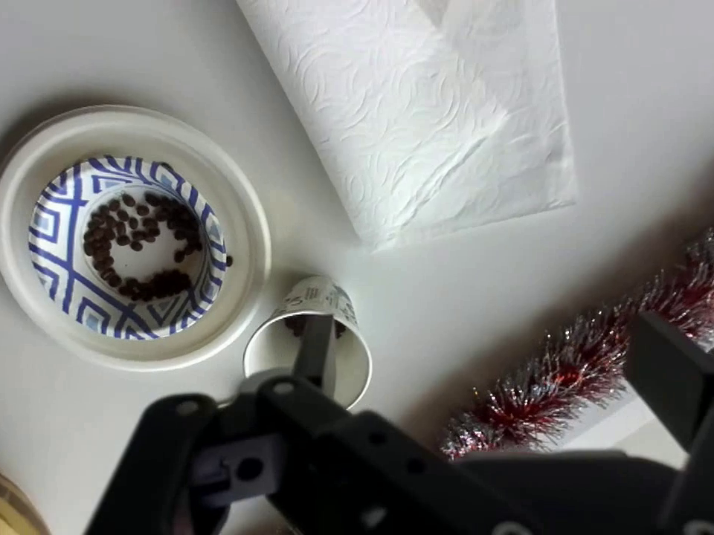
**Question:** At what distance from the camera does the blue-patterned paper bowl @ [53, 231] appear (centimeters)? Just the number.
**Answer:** 44.6

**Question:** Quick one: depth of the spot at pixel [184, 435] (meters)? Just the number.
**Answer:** 0.101

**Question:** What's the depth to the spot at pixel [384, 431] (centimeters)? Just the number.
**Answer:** 9.5

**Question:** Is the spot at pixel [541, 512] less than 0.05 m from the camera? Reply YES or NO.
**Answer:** NO

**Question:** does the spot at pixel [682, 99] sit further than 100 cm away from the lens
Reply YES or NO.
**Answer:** NO

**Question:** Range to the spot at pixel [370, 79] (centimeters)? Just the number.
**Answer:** 40.9

